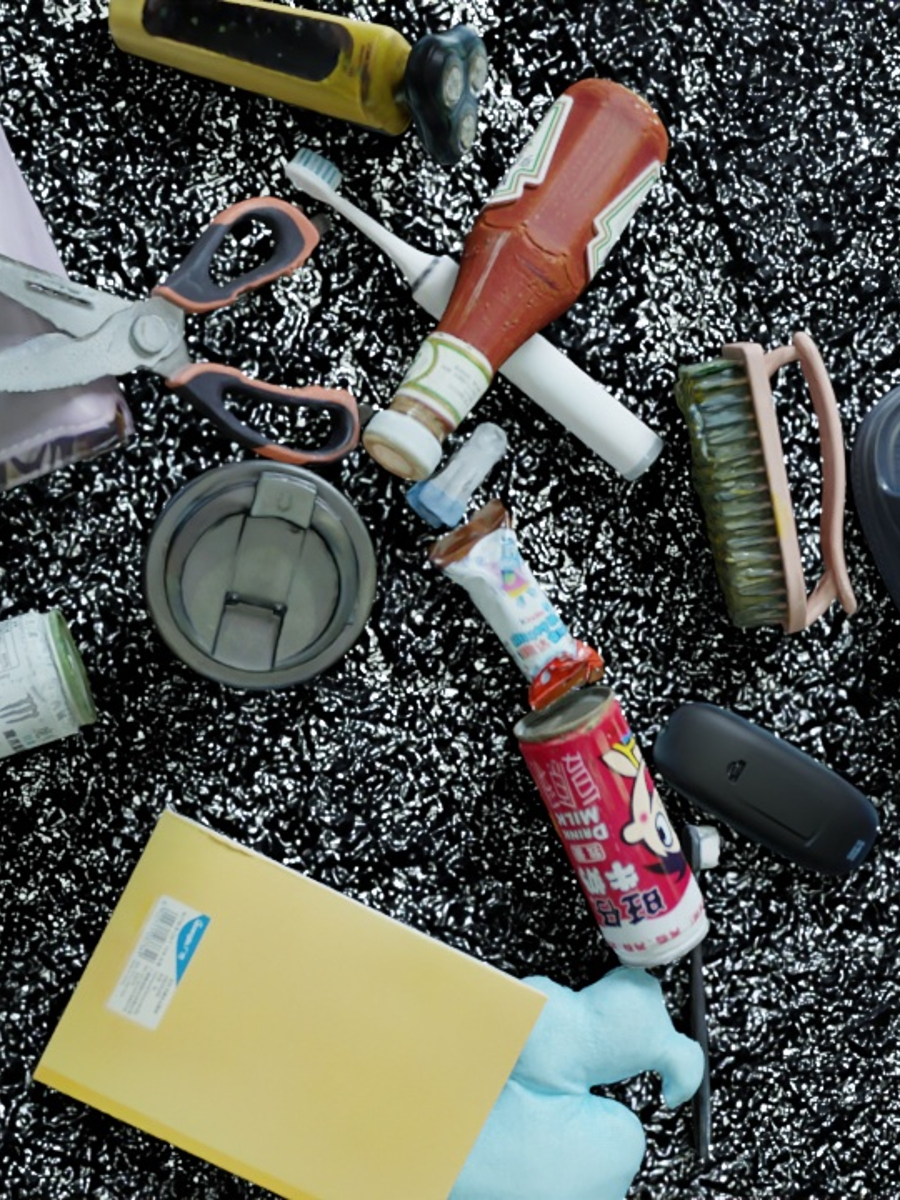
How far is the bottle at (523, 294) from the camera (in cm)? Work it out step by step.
Edges: (639, 95), (384, 469)
Physical size across the view ~ 20.4 cm
Apparent size = sqrt((639 - 384)**2 + (469 - 95)**2) = 453 px
Focal length ~ 1530 px
Depth = focal length * physical size / apparent size = 1530 * 20.4 / 453 = 68.9 cm
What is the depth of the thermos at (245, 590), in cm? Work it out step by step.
Edges: (144, 575), (376, 575)
Physical size across the view ~ 10.0 cm
Apparent size = 376 - 144 = 232 px
Depth = focal length * physical size / apparent size = 1530 * 10.0 / 232 = 65.9 cm
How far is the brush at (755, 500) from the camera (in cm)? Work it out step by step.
Edges: (745, 342), (802, 630)
Physical size across the view ~ 14.4 cm
Apparent size = sqrt((802 - 745)**2 + (630 - 342)**2) = 294 px
Depth = focal length * physical size / apparent size = 1530 * 14.4 / 294 = 74.9 cm
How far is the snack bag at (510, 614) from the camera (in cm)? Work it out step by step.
Edges: (460, 524), (572, 691)
Physical size across the view ~ 9.8 cm
Apparent size = sqrt((572 - 460)**2 + (691 - 524)**2) = 201 px
Depth = focal length * physical size / apparent size = 1530 * 9.8 / 201 = 74.6 cm
